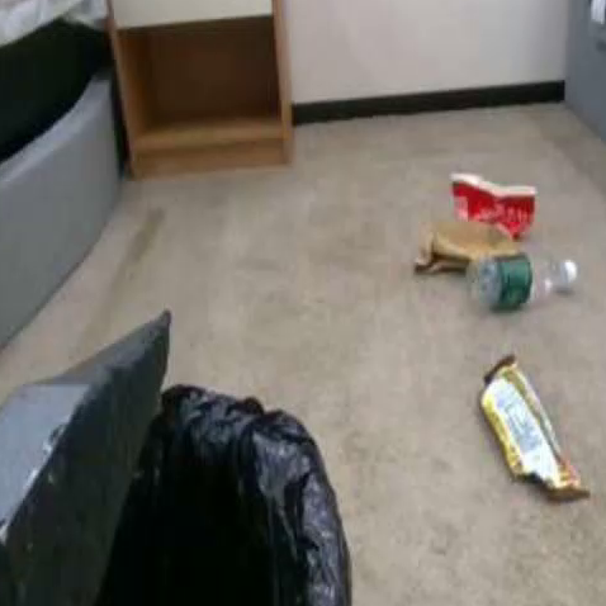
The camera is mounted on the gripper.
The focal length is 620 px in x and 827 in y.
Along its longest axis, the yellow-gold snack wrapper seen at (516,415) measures 6.5 inches.
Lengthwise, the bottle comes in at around 6.8 inches.
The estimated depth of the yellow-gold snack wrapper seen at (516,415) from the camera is 28.6 inches.
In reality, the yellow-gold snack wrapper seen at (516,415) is 2.5 inches wide.
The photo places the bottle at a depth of 36.8 inches.
